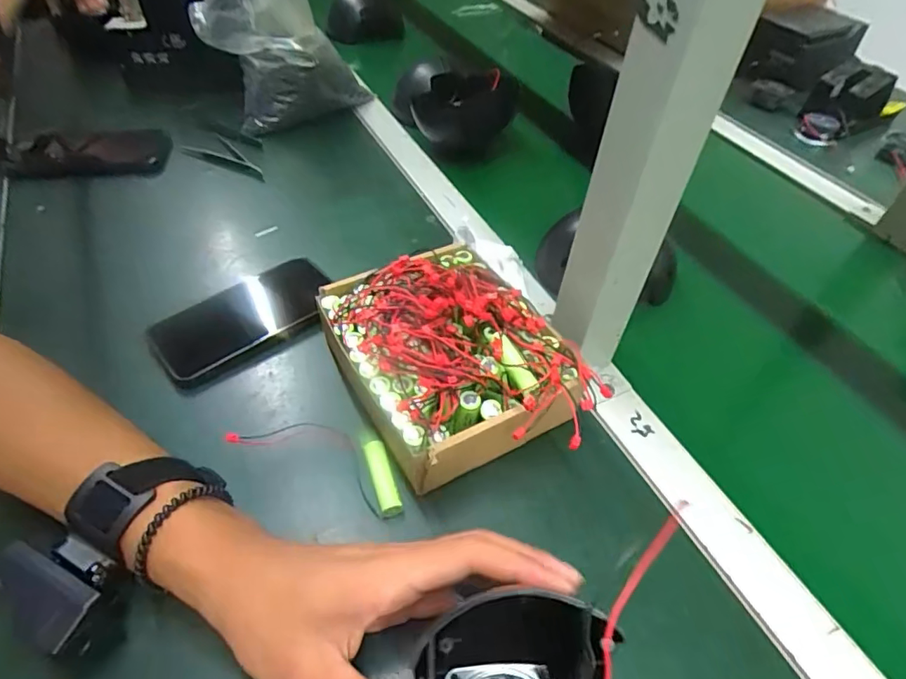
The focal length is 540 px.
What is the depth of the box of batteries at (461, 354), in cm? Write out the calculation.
Opposite edges: (370, 421), (573, 345)
True size ≈ 15.8 cm
Size in the image = √((573 − 370)² + (421 − 345)²) = 217 px
Depth = focal length × true size / size in the image = 540 × 15.8 / 217 = 39.3 cm
